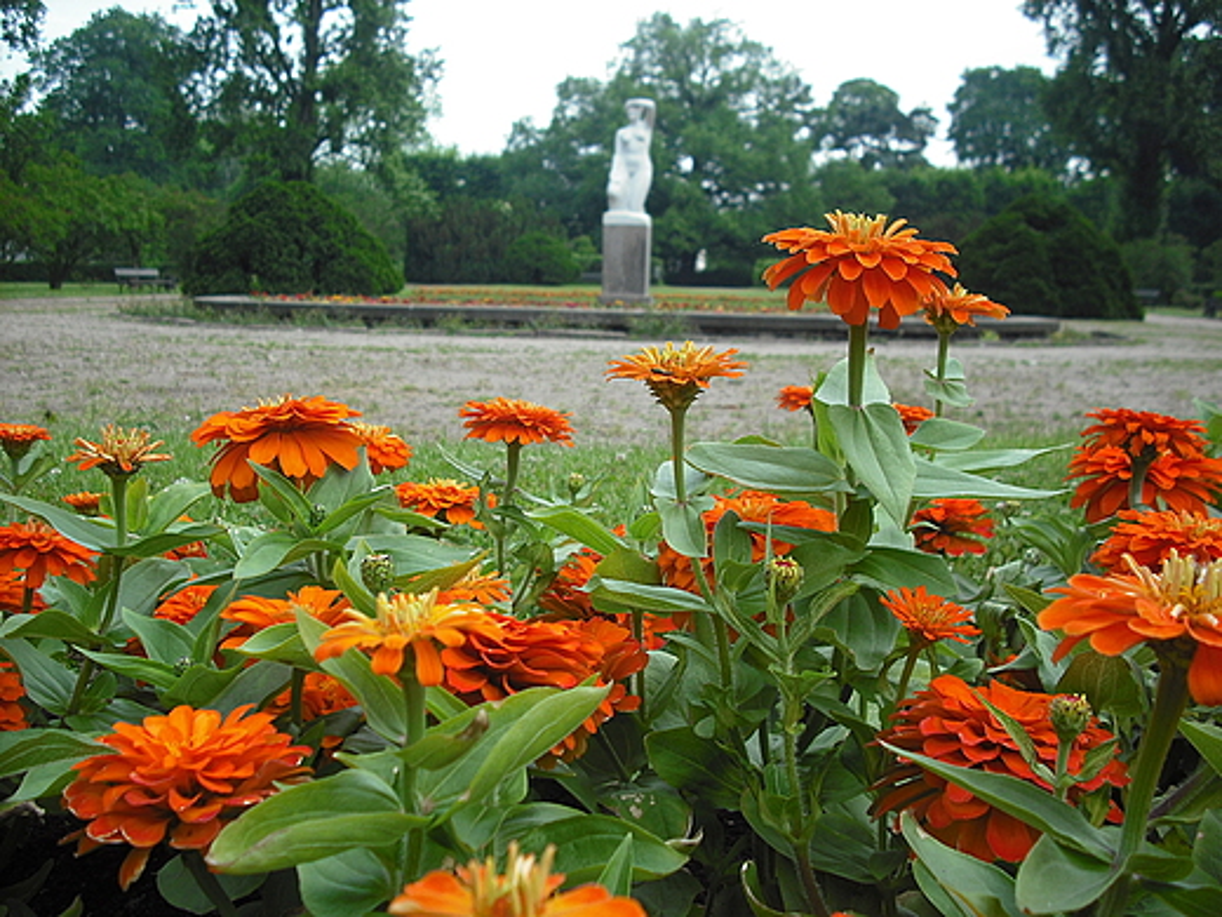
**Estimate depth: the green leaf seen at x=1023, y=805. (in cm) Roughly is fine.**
46 cm

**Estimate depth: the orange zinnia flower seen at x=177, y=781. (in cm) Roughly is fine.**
46 cm

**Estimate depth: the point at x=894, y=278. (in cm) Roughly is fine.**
48 cm

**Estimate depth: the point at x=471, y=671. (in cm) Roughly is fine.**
47 cm

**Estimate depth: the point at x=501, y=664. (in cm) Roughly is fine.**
47 cm

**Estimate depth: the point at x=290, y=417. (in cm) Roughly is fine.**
50 cm

